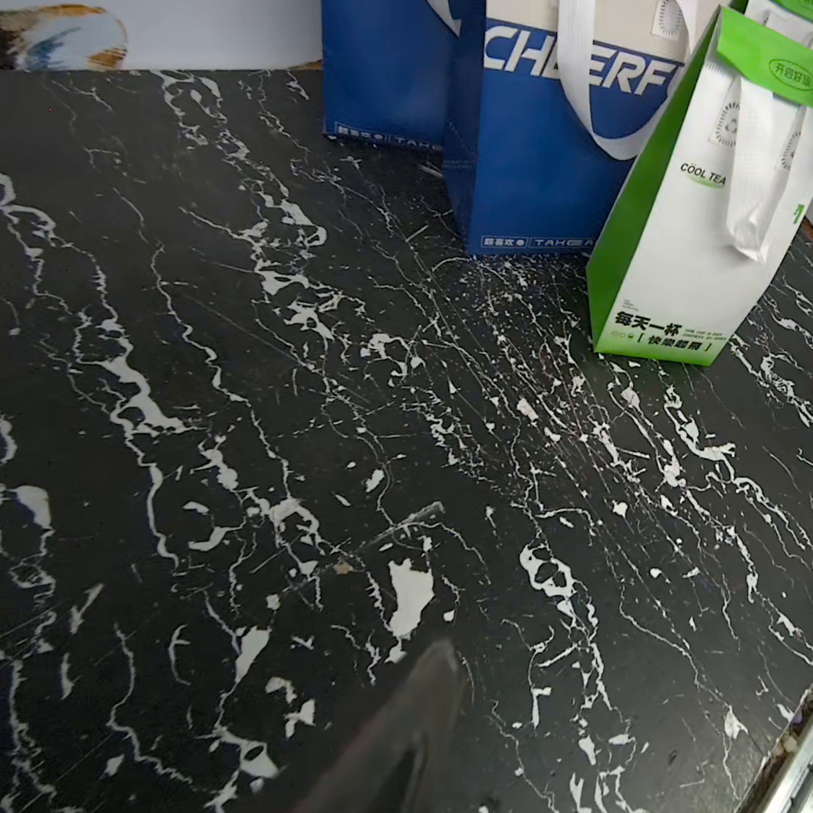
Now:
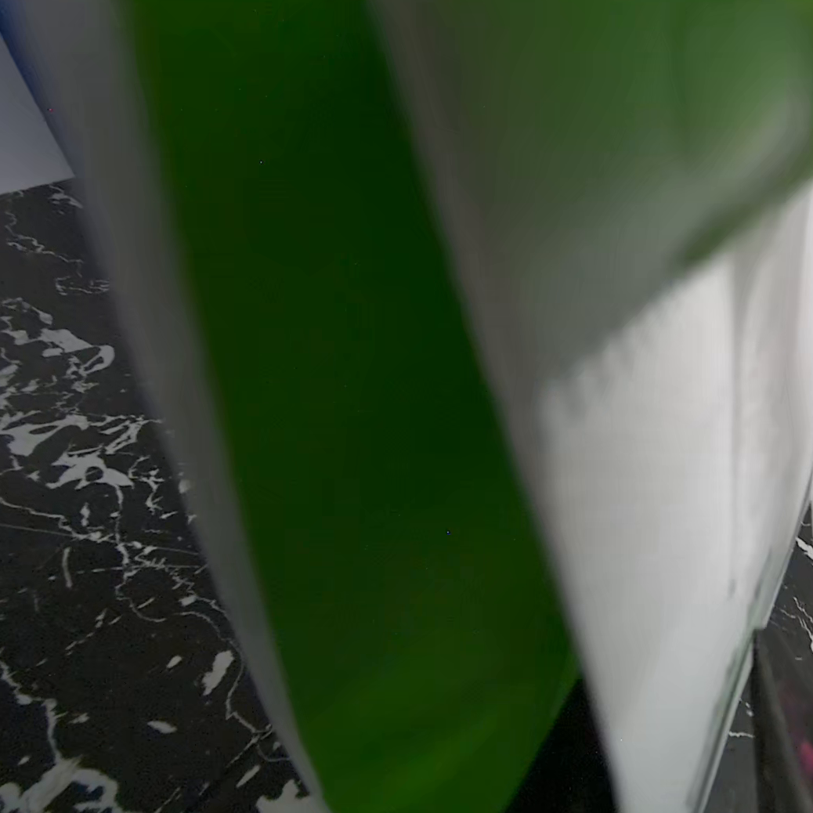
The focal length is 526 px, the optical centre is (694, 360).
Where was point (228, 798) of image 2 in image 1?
[375, 553]
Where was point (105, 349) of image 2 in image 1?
[322, 229]
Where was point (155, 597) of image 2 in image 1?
[343, 419]
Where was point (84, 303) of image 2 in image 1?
[310, 185]
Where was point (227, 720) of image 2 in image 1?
[378, 510]
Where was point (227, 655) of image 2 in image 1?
[381, 471]
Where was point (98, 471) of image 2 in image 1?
[315, 321]
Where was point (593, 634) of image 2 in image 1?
moved
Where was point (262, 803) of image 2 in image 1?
[392, 563]
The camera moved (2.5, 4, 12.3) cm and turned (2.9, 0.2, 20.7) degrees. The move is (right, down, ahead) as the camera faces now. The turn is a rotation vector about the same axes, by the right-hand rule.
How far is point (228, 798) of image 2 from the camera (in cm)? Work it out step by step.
Match in image 1: (375, 553)
Lens distortion: small, but non-square pixels can throw off triangulation
Estimated depth ≈ 18.6 cm
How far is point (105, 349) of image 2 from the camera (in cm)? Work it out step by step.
Match in image 1: (322, 229)
Lens distortion: small
With the camera's turn undone = (322, 229) rotated by (-2.9, -0.2, -20.7) degrees = (303, 395)
Shift in x = 303 - 105 = 198 px
Pixels from centre = 303 - 694 = -391 px
Depth = (focal length * move right - pixels from centre * move ahead) / shift = (526 * 2.5 - (-391) * 12.3) / 198 = (1315 - (-4809.3)) / 198 = 6124.3 / 198 = 30.9 cm
